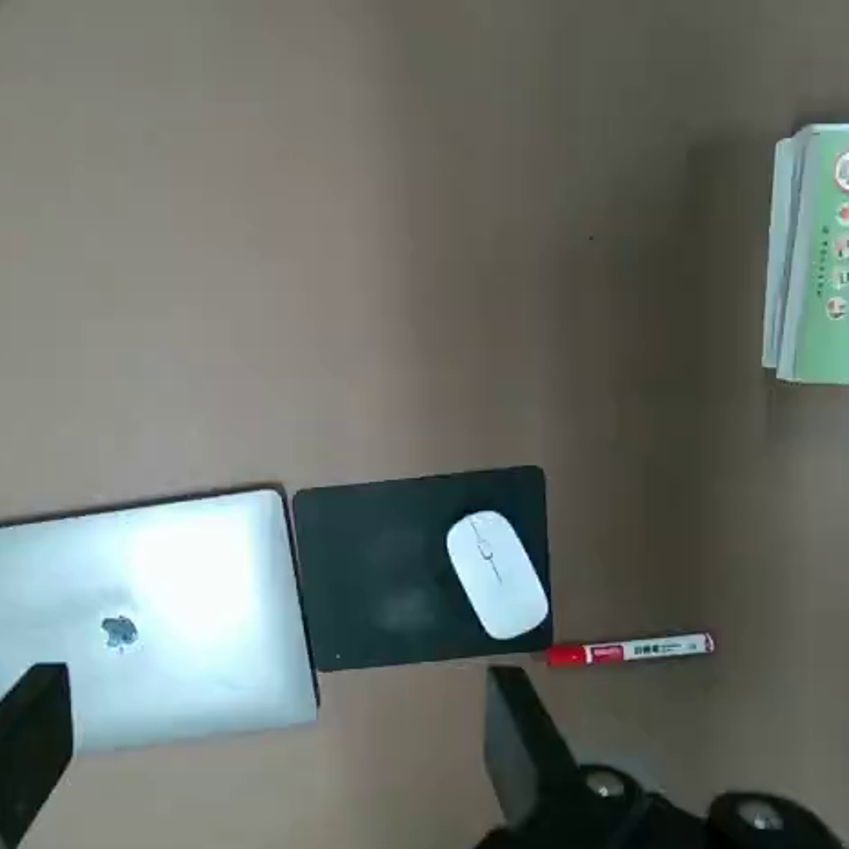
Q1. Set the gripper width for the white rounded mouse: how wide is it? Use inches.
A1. 2.3in

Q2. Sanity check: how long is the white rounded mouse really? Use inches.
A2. 4.4in

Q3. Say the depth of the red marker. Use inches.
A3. 23.4in

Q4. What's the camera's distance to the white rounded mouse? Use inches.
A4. 22.3in

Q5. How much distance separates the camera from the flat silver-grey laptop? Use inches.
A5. 23.2in

